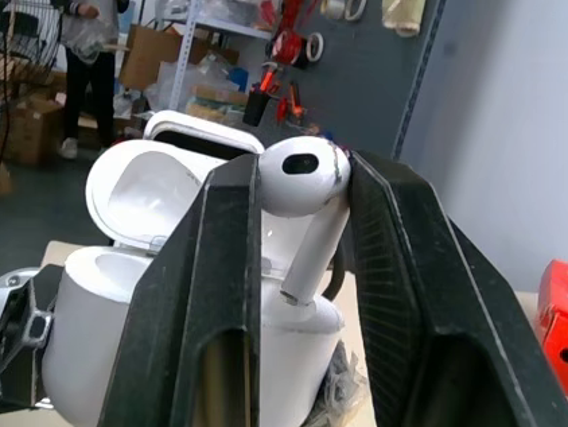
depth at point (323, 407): 13.7 cm
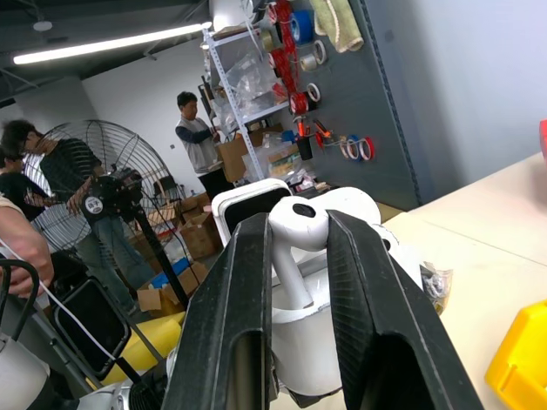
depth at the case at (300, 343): 10.2 cm
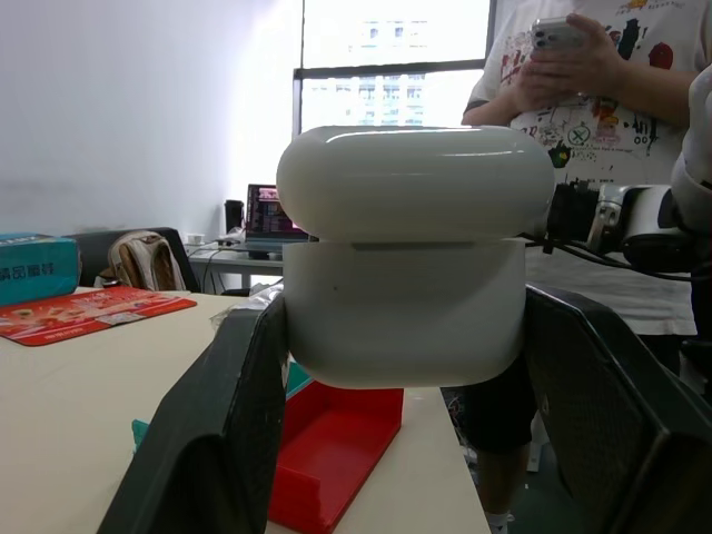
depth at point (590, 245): 38.6 cm
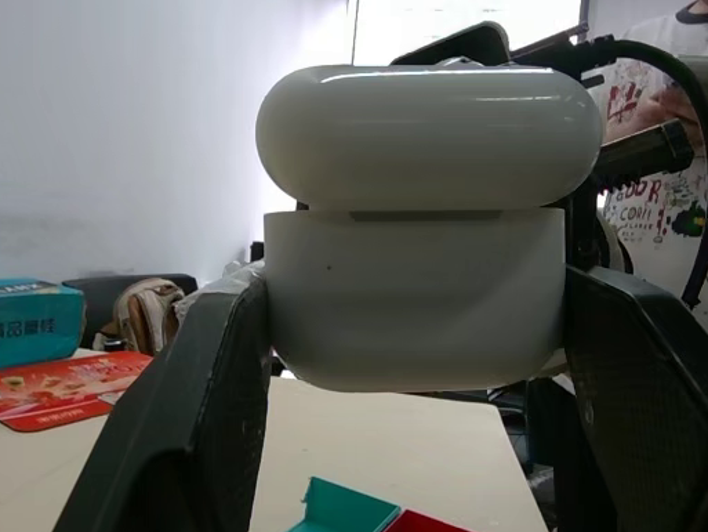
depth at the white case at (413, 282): 9.0 cm
